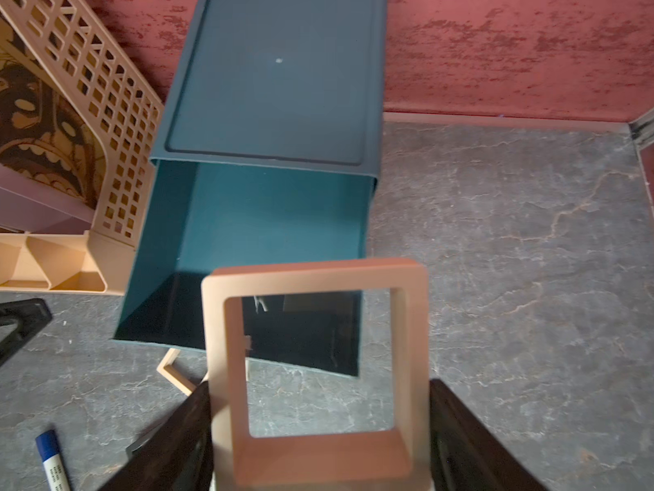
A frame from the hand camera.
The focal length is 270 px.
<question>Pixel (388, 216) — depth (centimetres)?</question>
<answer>43.8</answer>
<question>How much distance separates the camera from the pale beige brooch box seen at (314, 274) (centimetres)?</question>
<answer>8.5</answer>
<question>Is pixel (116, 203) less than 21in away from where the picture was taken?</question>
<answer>yes</answer>
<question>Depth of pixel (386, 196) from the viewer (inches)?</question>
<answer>17.6</answer>
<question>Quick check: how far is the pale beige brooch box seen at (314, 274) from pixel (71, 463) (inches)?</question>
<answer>19.8</answer>
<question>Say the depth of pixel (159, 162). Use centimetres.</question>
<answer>22.3</answer>
